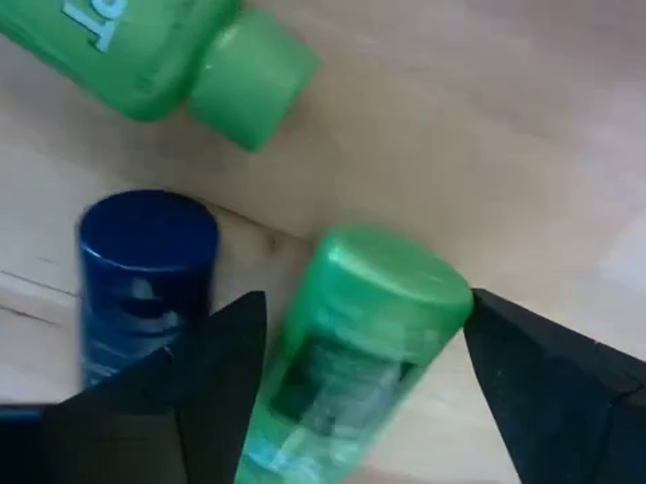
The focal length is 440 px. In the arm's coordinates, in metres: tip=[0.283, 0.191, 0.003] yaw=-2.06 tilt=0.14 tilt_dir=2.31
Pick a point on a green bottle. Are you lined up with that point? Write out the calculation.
Green bottle: pixel (381, 308)
Going straight down, the gripper lands at: (375, 315)
Gap right in the picture ~ 0.000 m
Gap up in the picture ~ 0.015 m
Picture right, in the arm's axes = (cos(yaw), sin(yaw)) = (cos(-2.06), sin(-2.06)) = (-0.470, -0.883)
Picture up, in the arm's axes = (-sin(yaw), cos(yaw)) = (0.883, -0.470)
Move = gap right * picture right + gap up * picture up = 0.000 * (-0.470, -0.883) + 0.015 * (0.883, -0.470) = (0.013, -0.007) m
Goal = tip + move = (0.283, 0.191) + (0.013, -0.007) = (0.296, 0.184) m
Distance to move = sqrt(0.013**2 + (-0.007)**2) = 0.015 m
Lined up (within 0.02 m)? 0.015 < 0.02, so yes
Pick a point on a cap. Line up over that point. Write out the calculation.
Cap: pixel (259, 66)
Going straight down, the gripper lands at: (375, 315)
Gap right in the picture ~ -0.023 m
Gap up in the picture ~ 0.059 m
Picture right, in the arm's axes = (cos(yaw), sin(yaw)) = (cos(-2.06), sin(-2.06)) = (-0.470, -0.883)
Picture up, in the arm's axes = (-sin(yaw), cos(yaw)) = (0.883, -0.470)
Move = gap right * picture right + gap up * picture up = -0.023 * (-0.470, -0.883) + 0.059 * (0.883, -0.470) = (0.063, -0.007) m
Goal = tip + move = (0.283, 0.191) + (0.063, -0.007) = (0.346, 0.184) m
Distance to move = sqrt(0.063**2 + (-0.007)**2) = 0.063 m
Already lined up (within 0.02 m)? 0.063 >= 0.02, so no
